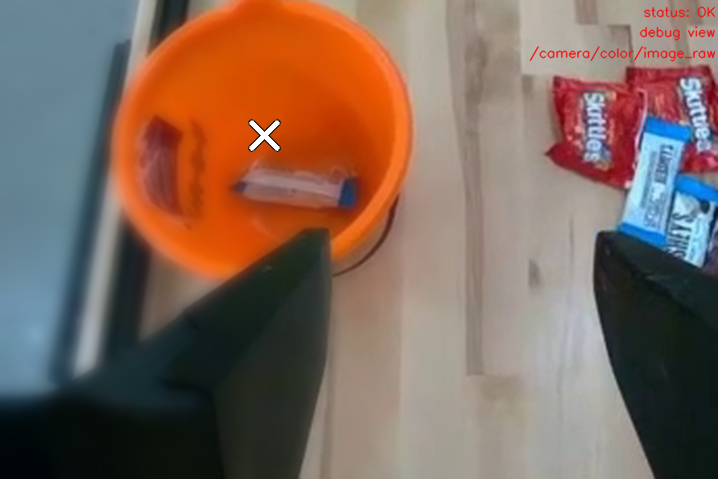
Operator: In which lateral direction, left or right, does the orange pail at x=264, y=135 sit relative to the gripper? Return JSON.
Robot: {"value": "left"}
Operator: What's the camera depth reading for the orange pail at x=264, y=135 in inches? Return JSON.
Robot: {"value_in": 19.4}
